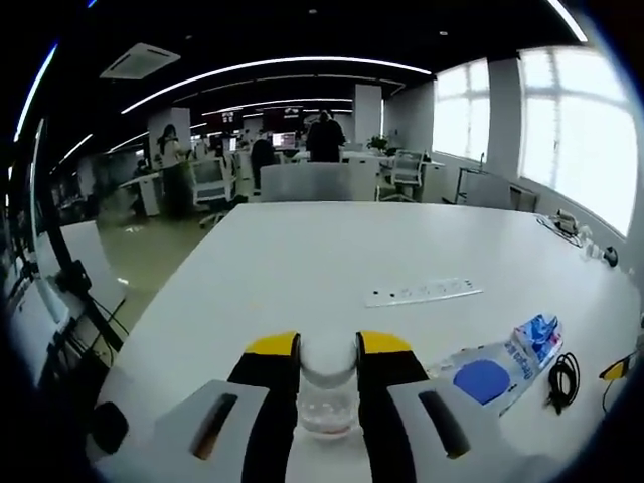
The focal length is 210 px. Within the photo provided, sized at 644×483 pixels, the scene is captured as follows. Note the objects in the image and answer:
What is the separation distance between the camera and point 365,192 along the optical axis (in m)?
3.108

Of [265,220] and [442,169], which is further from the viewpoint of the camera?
[442,169]

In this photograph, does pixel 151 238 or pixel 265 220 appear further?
pixel 151 238

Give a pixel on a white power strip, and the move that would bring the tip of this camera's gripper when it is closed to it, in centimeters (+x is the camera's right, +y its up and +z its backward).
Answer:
(423, 292), offset (19.3, -5.6, -26.4)

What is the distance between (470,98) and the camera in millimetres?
2332

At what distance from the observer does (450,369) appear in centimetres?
21.8

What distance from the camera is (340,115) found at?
502.4 centimetres

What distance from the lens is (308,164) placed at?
946 mm

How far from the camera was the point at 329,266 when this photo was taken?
47.6 centimetres

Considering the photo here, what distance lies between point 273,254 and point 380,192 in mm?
3122

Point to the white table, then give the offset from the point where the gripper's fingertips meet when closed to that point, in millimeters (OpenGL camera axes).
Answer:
(303, 262), offset (-55, -2, -364)

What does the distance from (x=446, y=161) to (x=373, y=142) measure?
1.463 meters

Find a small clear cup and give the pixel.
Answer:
[328,390]

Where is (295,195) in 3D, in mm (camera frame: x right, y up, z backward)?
(-151, 201, -961)

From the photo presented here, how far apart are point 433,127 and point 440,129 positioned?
291 mm

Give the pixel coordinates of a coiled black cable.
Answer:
(562,376)

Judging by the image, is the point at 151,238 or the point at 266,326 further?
the point at 151,238

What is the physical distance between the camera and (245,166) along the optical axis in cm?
443.5

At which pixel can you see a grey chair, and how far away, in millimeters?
(317, 181), 961 millimeters

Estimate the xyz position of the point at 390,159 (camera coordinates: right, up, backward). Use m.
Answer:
(0.945, 1.201, -2.951)

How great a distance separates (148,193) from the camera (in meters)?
2.704

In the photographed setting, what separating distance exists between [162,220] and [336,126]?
3178 mm
